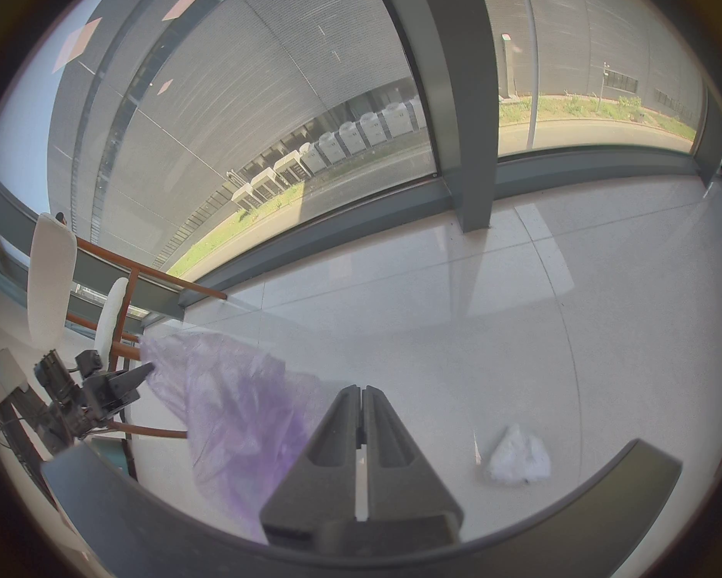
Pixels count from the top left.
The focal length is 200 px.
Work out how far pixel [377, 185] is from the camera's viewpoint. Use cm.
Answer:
47.6cm
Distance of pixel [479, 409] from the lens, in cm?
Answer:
29.3cm
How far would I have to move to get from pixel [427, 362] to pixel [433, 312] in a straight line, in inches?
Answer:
3.9in
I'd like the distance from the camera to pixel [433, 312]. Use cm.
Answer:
39.1cm
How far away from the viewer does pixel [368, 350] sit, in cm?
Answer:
42.1cm
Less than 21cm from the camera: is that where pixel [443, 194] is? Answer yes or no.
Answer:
no
